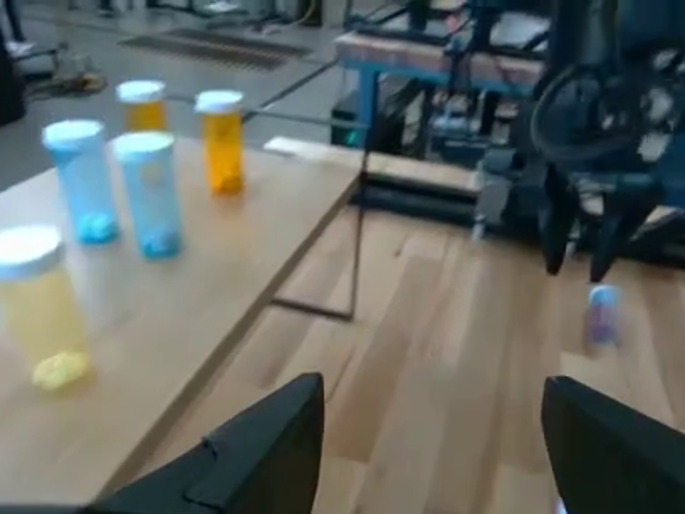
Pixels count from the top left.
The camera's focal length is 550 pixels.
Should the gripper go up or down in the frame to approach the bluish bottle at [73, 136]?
up
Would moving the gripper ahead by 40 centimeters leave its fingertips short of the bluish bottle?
no
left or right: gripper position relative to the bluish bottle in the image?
right
